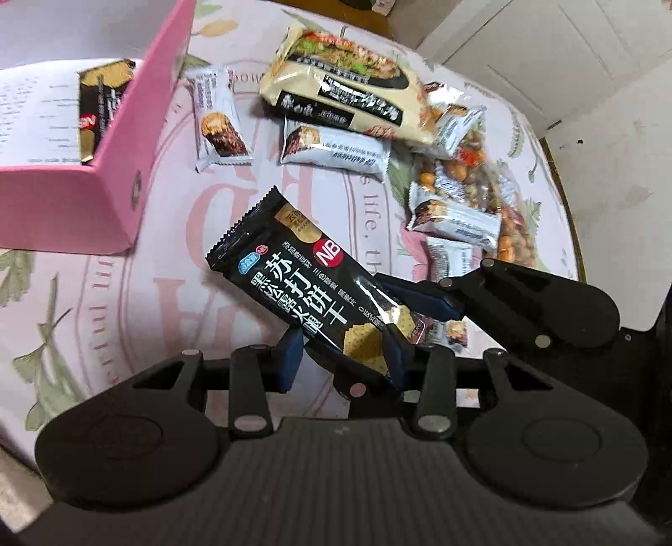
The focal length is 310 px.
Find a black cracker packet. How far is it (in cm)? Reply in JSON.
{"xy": [274, 255], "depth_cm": 15.7}
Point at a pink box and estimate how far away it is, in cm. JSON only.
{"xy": [80, 209], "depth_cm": 10.7}
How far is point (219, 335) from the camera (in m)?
0.19
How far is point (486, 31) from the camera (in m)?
0.92
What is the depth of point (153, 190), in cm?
19.7
